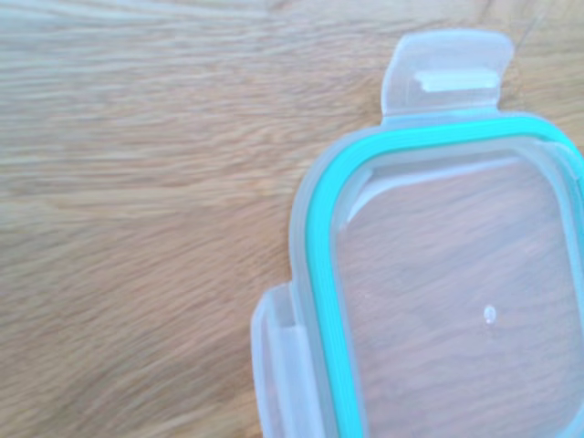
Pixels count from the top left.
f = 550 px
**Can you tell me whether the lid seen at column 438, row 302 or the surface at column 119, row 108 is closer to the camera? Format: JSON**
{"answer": "surface at column 119, row 108"}

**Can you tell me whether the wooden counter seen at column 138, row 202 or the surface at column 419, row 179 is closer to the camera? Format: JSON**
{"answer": "wooden counter seen at column 138, row 202"}

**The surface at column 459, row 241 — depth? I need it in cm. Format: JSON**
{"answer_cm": 18.6}

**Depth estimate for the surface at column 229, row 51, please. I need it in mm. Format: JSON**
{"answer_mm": 155}

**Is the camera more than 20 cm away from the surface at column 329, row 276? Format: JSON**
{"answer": false}

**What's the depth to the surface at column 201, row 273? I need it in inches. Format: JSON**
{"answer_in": 5.7}

